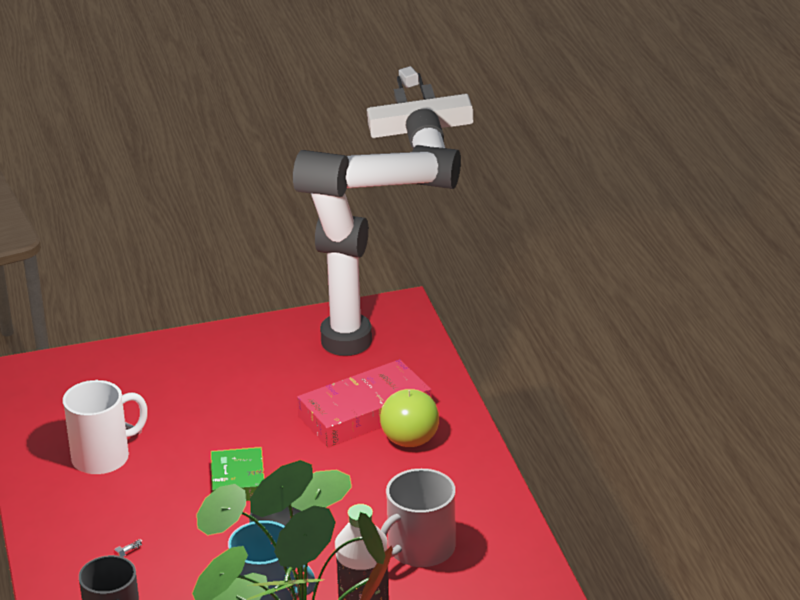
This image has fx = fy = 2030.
Seen from the camera, the spot at (23, 544) lies at a depth of two hundred seventy-four centimetres.
The vector from the box @ (238, 469) to the mug @ (99, 426) has a length of twenty centimetres.
From the spot at (598, 194) to the spot at (345, 283) it is two hundred twenty-seven centimetres.
The distance from the camera to the box @ (238, 469) is two hundred eighty-two centimetres.
The estimated depth of the spot at (706, 467) from the camera is four hundred twenty-six centimetres.
Comparing how far the mug @ (99, 426) and the spot at (598, 194) are from the camera, the nearer is the mug @ (99, 426).
The camera sees the spot at (345, 283) at a depth of three hundred three centimetres.
